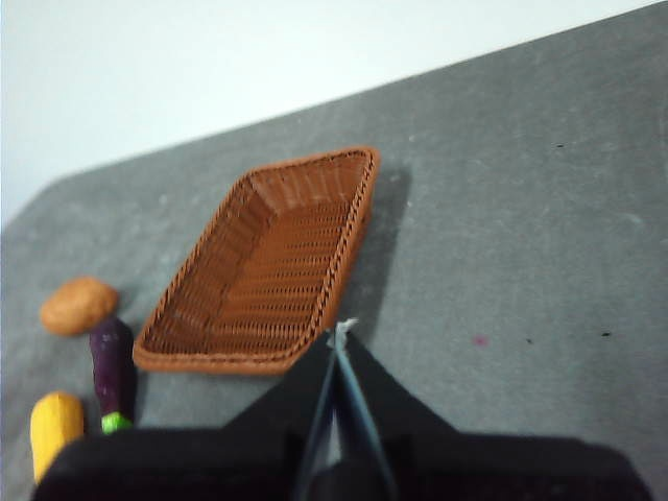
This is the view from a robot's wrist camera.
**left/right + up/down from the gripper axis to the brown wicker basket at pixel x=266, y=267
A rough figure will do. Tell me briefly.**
Move 85 mm left and 141 mm down.

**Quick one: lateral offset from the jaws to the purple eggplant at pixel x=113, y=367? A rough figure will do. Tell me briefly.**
About 229 mm left.

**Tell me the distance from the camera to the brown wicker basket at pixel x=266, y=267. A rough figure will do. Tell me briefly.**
It's about 535 mm away.

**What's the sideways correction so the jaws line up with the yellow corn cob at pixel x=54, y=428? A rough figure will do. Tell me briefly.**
Just about 267 mm left.

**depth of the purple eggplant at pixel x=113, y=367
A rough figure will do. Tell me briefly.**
The depth is 474 mm.

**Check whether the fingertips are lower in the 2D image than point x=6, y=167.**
Yes.

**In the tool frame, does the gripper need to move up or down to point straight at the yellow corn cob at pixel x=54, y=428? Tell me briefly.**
Go down.

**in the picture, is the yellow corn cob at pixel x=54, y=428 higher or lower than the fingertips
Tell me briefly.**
In the picture, the yellow corn cob at pixel x=54, y=428 appears lower than the fingertips.

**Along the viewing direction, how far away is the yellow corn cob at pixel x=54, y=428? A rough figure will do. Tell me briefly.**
It's about 439 mm away.

